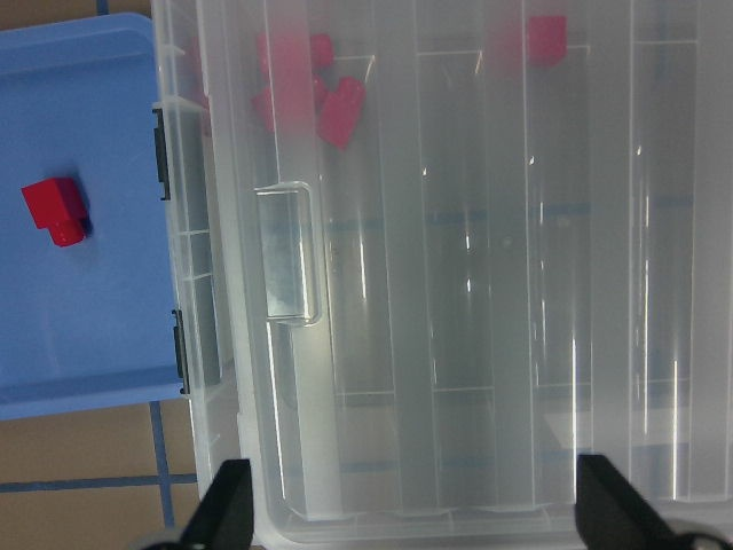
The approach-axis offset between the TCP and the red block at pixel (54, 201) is 30.3 centimetres.
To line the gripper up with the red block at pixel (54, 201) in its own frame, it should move 28.5 centimetres left and 8.9 centimetres up.
